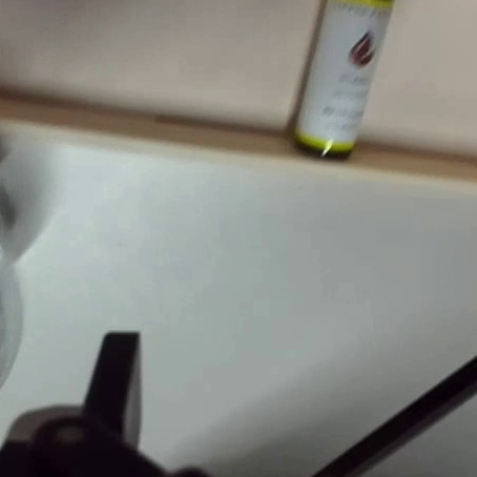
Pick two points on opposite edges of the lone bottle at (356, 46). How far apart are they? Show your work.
Physical span ≈ 2.5 cm
Edges: (315, 36), (381, 52)
Span in the image = √((381 − 315)² + (52 − 36)²) = 68 px
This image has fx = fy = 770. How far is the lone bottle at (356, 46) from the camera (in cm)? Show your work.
Depth = focal length × physical span / span in the image = 770 × 2.5 / 68 = 28.3 cm
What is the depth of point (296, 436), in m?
0.39
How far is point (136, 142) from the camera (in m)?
0.29
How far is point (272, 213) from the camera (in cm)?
33.3
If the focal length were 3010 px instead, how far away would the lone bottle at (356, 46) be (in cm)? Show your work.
Depth = focal length × physical span / span in the image = 3010 × 2.5 / 68 = 110.7 cm
